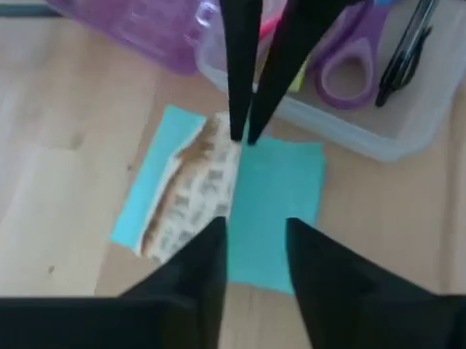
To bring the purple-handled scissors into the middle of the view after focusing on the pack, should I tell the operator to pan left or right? right
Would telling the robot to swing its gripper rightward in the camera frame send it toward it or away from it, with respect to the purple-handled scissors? toward it
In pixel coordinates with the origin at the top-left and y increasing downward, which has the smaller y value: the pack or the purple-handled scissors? the purple-handled scissors
